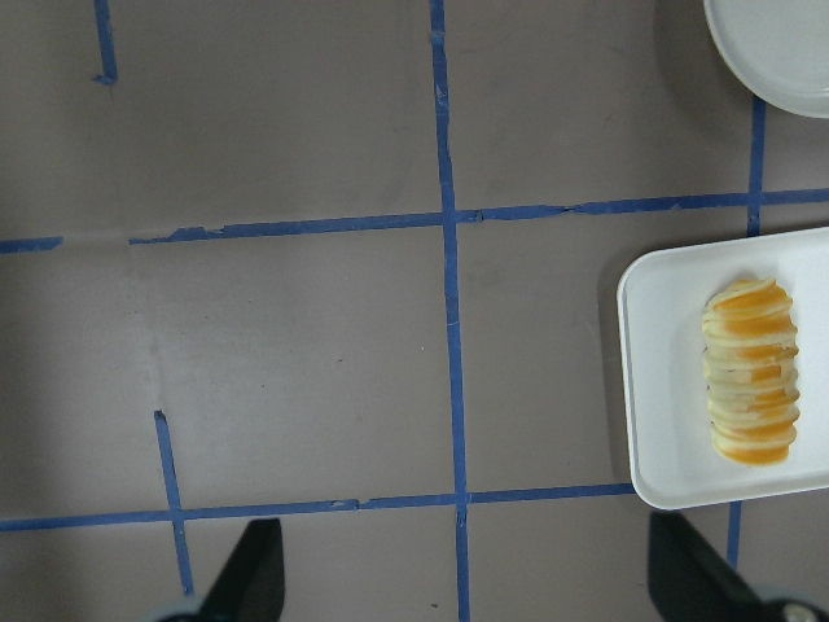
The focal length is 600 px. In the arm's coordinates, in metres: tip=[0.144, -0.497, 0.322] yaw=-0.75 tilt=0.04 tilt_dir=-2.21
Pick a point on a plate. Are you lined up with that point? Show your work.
Plate: pixel (678, 472)
Going straight down, the gripper lands at: (431, 323)
Offset right in the image: about 0.205 m
Offset up in the image: about -0.133 m
Image right, in the arm's axes = (cos(yaw), sin(yaw)) = (cos(-0.75), sin(-0.75)) = (0.732, -0.682)
Image up, in the arm's axes = (-sin(yaw), cos(yaw)) = (0.682, 0.732)
Move = offset right * image right + offset up * image up = 0.205 * (0.732, -0.682) + (-0.133) * (0.682, 0.732) = (0.059, -0.237) m
Goal = tip + move = (0.144, -0.497) + (0.059, -0.237) = (0.203, -0.734) m
Distance to move = sqrt(0.059^2 + (-0.237)^2) = 0.244 m
Lined up (within 0.02 m)? 0.244 >= 0.02, so no
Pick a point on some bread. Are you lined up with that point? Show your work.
Bread: pixel (749, 331)
Going straight down, the gripper lands at: (431, 323)
Offset right in the image: about 0.233 m
Offset up in the image: about -0.005 m
Image right, in the arm's axes = (cos(yaw), sin(yaw)) = (cos(-0.75), sin(-0.75)) = (0.732, -0.682)
Image up, in the arm's axes = (-sin(yaw), cos(yaw)) = (0.682, 0.732)
Move = offset right * image right + offset up * image up = 0.233 * (0.732, -0.682) + (-0.005) * (0.682, 0.732) = (0.167, -0.163) m
Goal = tip + move = (0.144, -0.497) + (0.167, -0.163) = (0.311, -0.660) m
Distance to move = sqrt(0.167^2 + (-0.163)^2) = 0.233 m
Lined up (within 0.02 m)? 0.233 >= 0.02, so no
